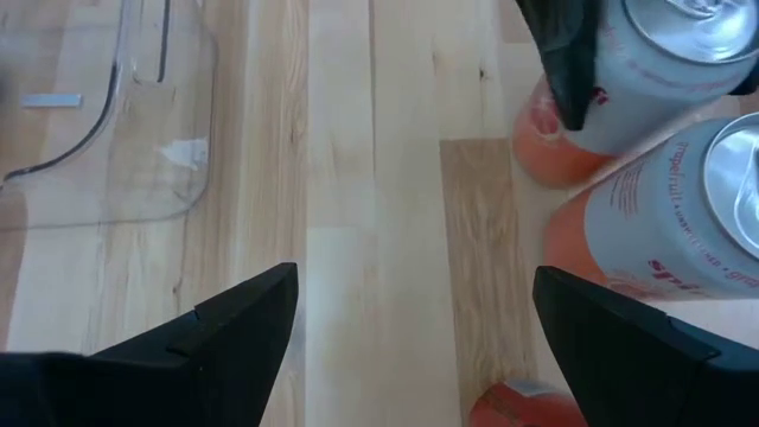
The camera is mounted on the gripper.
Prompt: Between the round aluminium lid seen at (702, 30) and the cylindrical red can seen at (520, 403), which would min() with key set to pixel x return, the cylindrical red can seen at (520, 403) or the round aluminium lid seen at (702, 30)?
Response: the cylindrical red can

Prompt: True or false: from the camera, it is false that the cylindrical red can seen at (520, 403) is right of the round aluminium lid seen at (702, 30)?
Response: true

